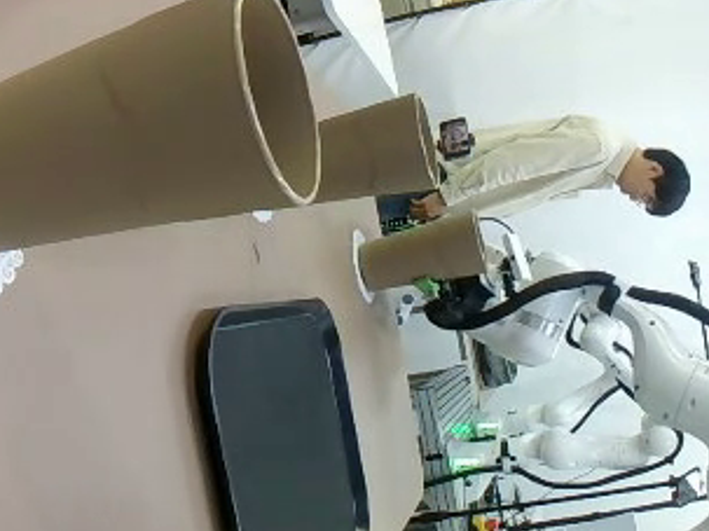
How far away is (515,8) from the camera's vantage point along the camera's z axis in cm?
360.1

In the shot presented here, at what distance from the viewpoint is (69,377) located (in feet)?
1.34

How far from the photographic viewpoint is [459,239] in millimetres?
1100

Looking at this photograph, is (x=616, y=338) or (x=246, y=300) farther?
(x=616, y=338)

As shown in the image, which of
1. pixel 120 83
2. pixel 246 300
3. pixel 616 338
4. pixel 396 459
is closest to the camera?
pixel 120 83

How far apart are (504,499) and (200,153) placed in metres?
2.71

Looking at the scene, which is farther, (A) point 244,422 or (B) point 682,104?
(B) point 682,104

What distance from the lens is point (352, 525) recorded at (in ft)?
2.74

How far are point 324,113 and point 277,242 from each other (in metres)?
0.33

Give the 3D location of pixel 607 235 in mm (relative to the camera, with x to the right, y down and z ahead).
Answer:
(1091, -146, 3573)

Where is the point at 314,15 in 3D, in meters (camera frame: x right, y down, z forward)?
(-0.068, -0.434, 1.426)

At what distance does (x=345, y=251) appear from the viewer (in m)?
1.04

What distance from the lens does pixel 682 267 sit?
3.55 meters

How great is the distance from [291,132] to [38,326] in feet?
0.53

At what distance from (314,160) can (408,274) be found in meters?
0.79

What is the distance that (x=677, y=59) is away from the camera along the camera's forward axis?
3.54 m

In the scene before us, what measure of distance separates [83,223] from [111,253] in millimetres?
170

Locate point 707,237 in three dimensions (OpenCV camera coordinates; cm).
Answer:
(155.7, -15.1, 353.9)

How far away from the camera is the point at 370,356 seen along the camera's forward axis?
1.07 m

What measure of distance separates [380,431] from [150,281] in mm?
591

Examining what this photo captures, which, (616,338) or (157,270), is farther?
(616,338)

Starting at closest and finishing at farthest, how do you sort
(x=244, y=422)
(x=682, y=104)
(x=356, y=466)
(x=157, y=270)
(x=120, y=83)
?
(x=120, y=83) < (x=157, y=270) < (x=244, y=422) < (x=356, y=466) < (x=682, y=104)

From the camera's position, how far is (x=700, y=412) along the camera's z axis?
1.10 metres
